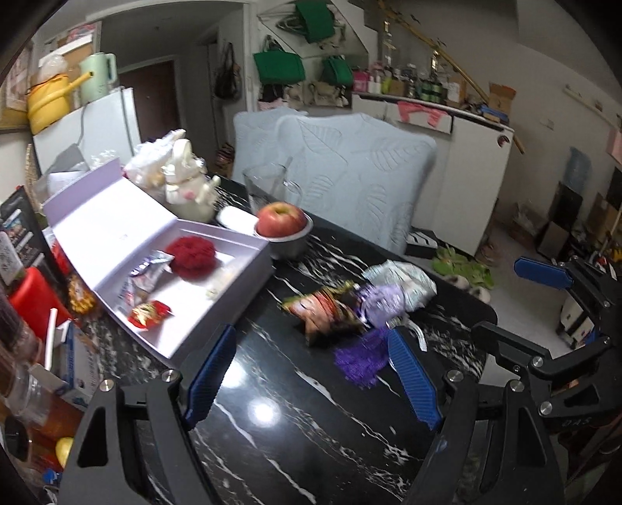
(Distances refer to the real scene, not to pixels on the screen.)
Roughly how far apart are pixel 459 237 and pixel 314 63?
213.4 cm

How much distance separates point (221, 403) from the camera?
217 millimetres

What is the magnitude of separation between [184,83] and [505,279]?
447.1 cm

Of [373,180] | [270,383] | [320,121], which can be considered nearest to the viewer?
[270,383]

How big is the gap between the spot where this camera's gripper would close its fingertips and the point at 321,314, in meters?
0.130

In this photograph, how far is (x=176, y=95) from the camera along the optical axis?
2.578 m

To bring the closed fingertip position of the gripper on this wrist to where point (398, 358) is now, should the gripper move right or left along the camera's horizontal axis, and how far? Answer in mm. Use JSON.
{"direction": "right", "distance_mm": 41}

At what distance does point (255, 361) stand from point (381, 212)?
42.2cm

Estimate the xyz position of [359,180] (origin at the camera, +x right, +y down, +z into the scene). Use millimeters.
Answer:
(119, -199, 544)

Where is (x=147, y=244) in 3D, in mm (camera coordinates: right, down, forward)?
(-292, -33, 358)

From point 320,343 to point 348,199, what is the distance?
0.393m

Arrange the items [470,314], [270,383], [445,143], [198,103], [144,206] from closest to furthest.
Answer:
[270,383], [470,314], [144,206], [445,143], [198,103]

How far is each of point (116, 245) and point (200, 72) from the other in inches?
130.03

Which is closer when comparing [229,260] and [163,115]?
[229,260]

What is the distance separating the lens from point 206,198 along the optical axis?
441 mm

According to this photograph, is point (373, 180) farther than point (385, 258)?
Yes

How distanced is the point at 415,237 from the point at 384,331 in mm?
1371

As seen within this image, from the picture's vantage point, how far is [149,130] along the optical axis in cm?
259.3

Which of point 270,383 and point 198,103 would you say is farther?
point 198,103

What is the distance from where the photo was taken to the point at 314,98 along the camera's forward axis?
204.3 centimetres

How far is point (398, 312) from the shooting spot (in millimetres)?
255

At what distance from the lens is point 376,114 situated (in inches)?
55.57

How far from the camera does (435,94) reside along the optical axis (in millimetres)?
1084

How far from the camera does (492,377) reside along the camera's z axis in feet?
2.725

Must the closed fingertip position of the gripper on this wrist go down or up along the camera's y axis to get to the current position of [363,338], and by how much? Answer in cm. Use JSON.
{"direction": "down", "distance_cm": 5.1}

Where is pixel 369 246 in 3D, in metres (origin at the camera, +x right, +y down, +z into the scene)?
(0.110, -0.030, 0.428)

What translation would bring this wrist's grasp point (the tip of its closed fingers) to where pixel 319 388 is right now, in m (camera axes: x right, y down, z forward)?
(0.011, 0.102, 0.105)
